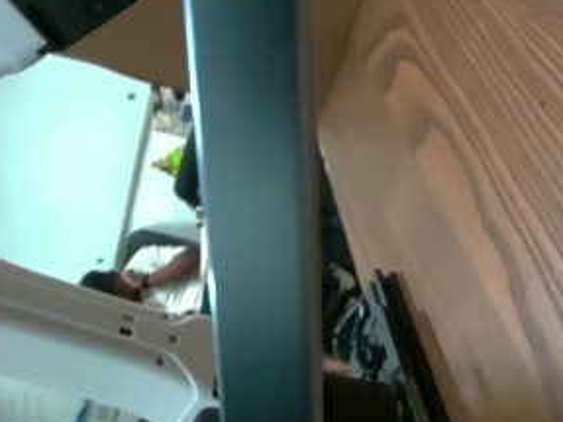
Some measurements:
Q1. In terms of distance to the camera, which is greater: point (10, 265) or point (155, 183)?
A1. Point (155, 183) is farther.

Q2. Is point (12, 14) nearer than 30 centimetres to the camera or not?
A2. yes

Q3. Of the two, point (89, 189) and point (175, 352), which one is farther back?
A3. Probably point (89, 189).

